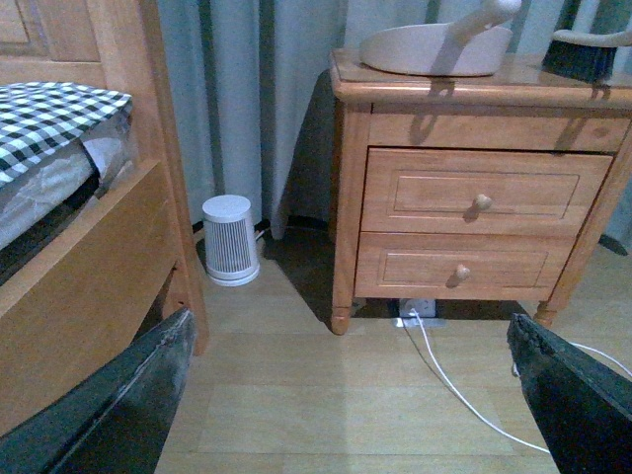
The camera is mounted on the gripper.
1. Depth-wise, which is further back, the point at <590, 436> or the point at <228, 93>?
Farther: the point at <228, 93>
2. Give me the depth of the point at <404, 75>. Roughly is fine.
Approximately 60 centimetres.
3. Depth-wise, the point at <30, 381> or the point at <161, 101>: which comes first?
The point at <30, 381> is nearer the lens.
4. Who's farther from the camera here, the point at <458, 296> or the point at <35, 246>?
It's the point at <458, 296>.
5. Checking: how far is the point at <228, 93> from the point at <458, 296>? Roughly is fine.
Roughly 65 centimetres.
